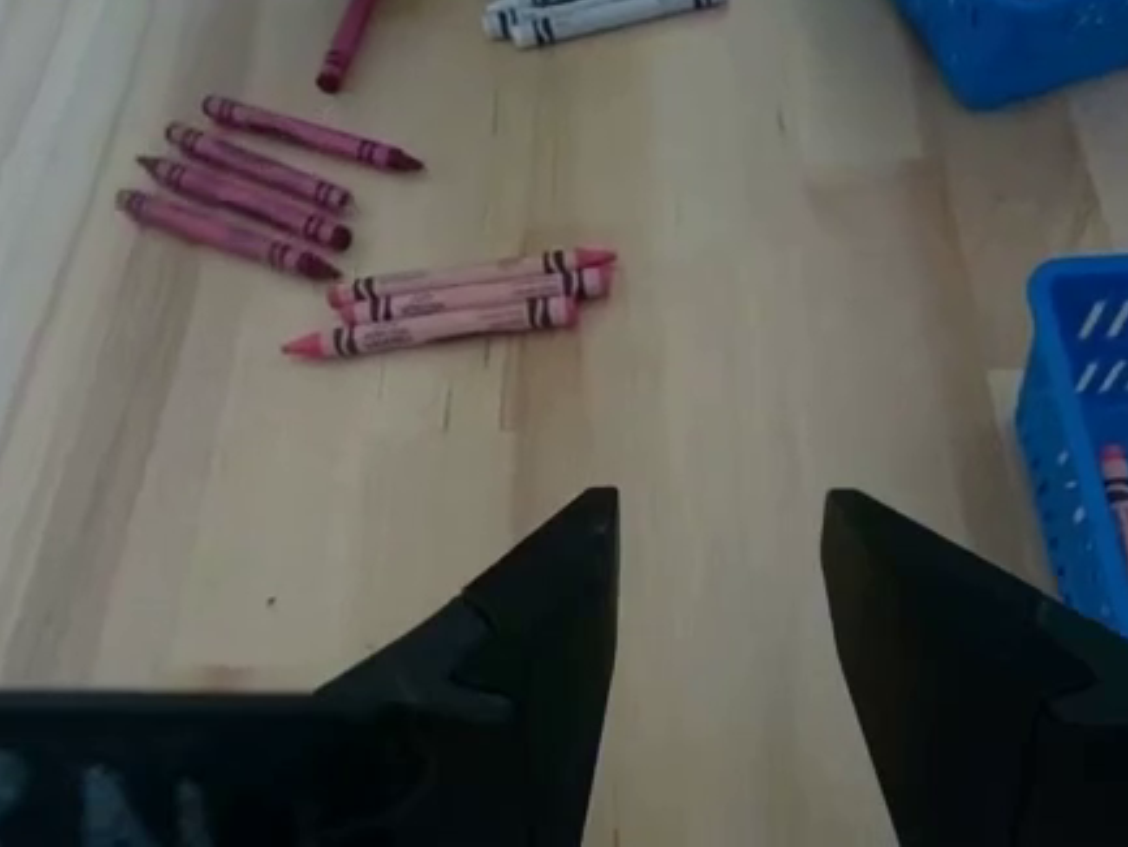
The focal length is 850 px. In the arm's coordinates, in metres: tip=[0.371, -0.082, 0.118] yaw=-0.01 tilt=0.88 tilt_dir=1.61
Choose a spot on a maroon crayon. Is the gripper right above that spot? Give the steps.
Maroon crayon: at (220, 191)
Going straight down, the gripper lands at: (725, 698)
Gap right in the image ≈ -0.167 m
Gap up in the image ≈ 0.165 m
Image right, in the arm's axes = (cos(yaw), sin(yaw)) = (cos(-0.01), sin(-0.01)) = (1.000, -0.010)
Image up, in the arm's axes = (-sin(yaw), cos(yaw)) = (0.010, 1.000)
Move = gap right * image right + gap up * image up = -0.167 * (1.000, -0.010) + 0.165 * (0.010, 1.000) = (-0.165, 0.167) m
Target = tip + move = (0.371, -0.082) + (-0.165, 0.167) = (0.206, 0.085) m
Distance to move = sqrt((-0.165)^2 + 0.167^2) = 0.235 m
Lined up (within 0.02 m)? 0.235 >= 0.02, so no
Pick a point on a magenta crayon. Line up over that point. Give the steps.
Magenta crayon: at (162, 212)
Going straight down, the gripper lands at: (725, 698)
Gap right in the image ≈ -0.187 m
Gap up in the image ≈ 0.159 m
Image right, in the arm's axes = (cos(yaw), sin(yaw)) = (cos(-0.01), sin(-0.01)) = (1.000, -0.010)
Image up, in the arm's axes = (-sin(yaw), cos(yaw)) = (0.010, 1.000)
Move = gap right * image right + gap up * image up = -0.187 * (1.000, -0.010) + 0.159 * (0.010, 1.000) = (-0.185, 0.161) m
Target = tip + move = (0.371, -0.082) + (-0.185, 0.161) = (0.186, 0.079) m
Distance to move = sqrt((-0.185)^2 + 0.161^2) = 0.245 m
Lined up to begin with (within 0.02 m)? 0.245 >= 0.02, so no
